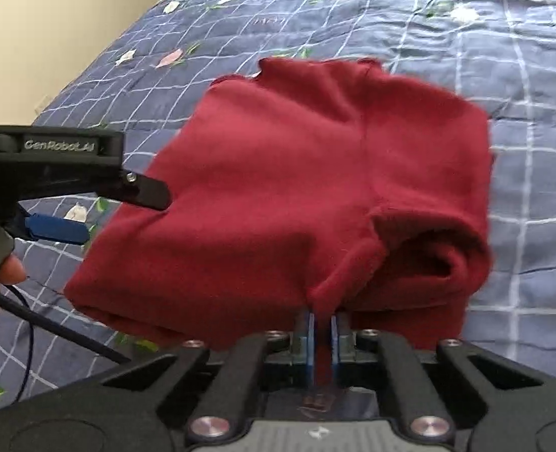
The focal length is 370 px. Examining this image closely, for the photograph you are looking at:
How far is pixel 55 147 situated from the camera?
15.5 cm

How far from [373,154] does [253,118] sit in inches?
4.14

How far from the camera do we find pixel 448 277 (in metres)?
0.168

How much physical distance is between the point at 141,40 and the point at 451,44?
2.006 feet

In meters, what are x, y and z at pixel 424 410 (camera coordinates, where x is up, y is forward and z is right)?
(-0.033, 0.058, 0.025)

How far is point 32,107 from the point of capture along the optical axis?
4.054ft

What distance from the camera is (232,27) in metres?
0.563

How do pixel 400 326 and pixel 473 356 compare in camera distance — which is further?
pixel 400 326

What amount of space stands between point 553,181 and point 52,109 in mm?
789

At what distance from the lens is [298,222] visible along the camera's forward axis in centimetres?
19.9

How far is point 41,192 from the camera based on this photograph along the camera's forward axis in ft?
0.594

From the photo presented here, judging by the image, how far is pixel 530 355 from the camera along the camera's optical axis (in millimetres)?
165

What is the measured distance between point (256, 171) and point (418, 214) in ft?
0.357

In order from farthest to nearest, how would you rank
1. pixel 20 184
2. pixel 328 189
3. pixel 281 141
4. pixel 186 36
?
1. pixel 186 36
2. pixel 281 141
3. pixel 328 189
4. pixel 20 184

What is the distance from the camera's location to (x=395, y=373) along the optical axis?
7.3 cm

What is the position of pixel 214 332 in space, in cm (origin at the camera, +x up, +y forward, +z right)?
(-6.1, 20.7, -3.7)

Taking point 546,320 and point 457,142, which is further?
point 457,142

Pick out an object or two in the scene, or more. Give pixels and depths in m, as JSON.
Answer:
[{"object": "quilt", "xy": [544, 43], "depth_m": 0.315}, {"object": "red garment", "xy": [307, 179], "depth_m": 0.228}]
